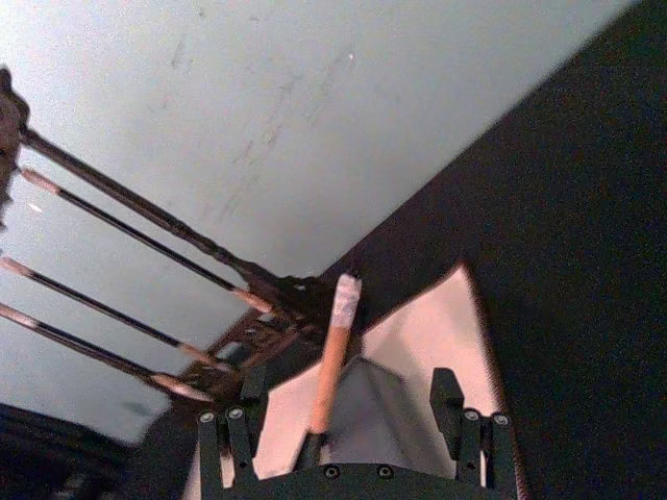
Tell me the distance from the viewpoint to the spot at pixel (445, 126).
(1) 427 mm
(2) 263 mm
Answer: 1
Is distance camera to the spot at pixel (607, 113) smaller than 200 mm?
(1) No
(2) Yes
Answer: 1
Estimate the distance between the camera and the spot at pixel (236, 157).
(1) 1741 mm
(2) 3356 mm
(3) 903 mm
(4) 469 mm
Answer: 4
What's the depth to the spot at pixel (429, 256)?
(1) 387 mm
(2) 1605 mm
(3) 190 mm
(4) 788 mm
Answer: 1
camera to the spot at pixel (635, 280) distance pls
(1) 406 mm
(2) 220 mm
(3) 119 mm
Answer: 2
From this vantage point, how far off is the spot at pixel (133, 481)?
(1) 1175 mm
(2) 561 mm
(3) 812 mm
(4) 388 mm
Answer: 3
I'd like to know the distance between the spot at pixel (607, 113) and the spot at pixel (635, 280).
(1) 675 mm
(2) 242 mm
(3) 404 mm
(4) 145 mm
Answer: 4
